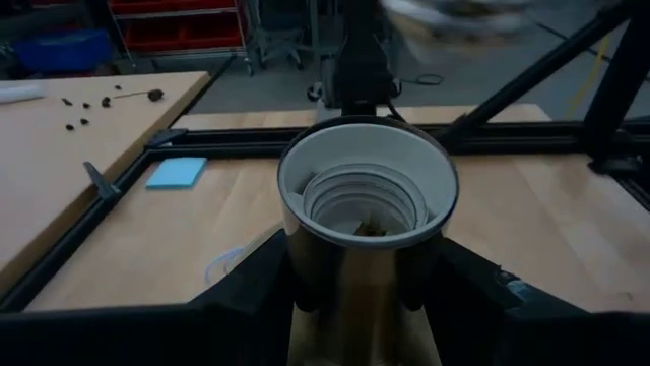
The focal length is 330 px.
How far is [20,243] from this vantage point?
425mm

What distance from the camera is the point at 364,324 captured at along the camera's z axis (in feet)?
0.254

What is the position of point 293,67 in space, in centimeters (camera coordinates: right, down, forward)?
(-34.9, -120.2, 334.1)

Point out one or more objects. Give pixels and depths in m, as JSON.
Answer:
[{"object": "round metal socket", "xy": [367, 203], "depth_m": 0.093}]

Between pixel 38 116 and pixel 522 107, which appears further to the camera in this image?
pixel 38 116

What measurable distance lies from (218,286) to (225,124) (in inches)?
24.57

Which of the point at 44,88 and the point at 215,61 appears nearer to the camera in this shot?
the point at 44,88

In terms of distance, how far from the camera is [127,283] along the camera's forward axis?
370 mm

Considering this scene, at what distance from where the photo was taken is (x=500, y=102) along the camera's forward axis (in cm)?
46.8

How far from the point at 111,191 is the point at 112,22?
11.674ft

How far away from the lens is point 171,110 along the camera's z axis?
756 mm

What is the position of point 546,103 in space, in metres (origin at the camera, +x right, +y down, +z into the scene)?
(1.516, -0.571, 2.249)

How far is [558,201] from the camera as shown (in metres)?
0.426

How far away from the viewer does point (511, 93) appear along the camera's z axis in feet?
1.506

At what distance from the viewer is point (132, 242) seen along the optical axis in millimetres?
420

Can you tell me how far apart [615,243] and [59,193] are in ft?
2.502

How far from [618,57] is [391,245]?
1.805 ft

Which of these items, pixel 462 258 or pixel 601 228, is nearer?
pixel 462 258
